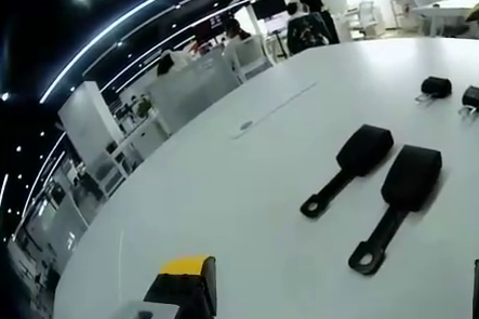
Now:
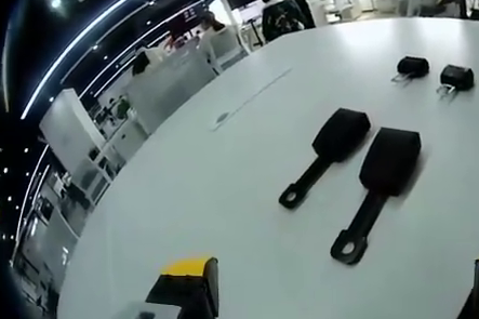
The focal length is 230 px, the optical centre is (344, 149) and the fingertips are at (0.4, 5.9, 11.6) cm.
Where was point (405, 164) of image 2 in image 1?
[426, 181]
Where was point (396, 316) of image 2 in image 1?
out of view
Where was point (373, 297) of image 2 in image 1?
[387, 307]
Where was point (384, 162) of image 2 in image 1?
[406, 179]
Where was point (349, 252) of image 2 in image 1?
[367, 263]
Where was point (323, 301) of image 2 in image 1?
[337, 308]
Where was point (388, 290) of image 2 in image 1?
[402, 301]
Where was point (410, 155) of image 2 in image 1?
[431, 172]
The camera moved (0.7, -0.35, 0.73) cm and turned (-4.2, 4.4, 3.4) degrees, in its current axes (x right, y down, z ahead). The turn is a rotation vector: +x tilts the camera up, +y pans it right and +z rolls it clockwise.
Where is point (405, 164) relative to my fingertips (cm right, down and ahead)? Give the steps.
Match in image 1: (426, 181)
Lens distortion: small
With the camera's turn undone = (426, 181) rotated by (4.2, -4.4, -3.4) degrees = (407, 159)
Shift in y = 159 - 164 = -5 px, too small to triangulate
Depth by eye: about 22.7 cm
Right of the camera: about 6.2 cm
Down from the camera: about 1.5 cm
Offset = (right, down, depth) - fingertips = (6.2, 1.5, 22.7) - (0.4, 5.9, 11.6) = (5.8, -4.4, 11.1) cm
If I closed now, would that point be between the fingertips? no
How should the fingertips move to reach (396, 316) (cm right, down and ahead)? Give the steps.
Match in image 1: out of view, so can't triangulate
Depth by eye: about 14.3 cm
Right of the camera: about 4.1 cm
Down from the camera: about 13.2 cm
Offset = (right, down, depth) - fingertips = (4.1, 13.2, 14.3) - (0.4, 5.9, 11.6) = (3.7, 7.3, 2.7) cm
If I closed now, would that point be between the fingertips? no
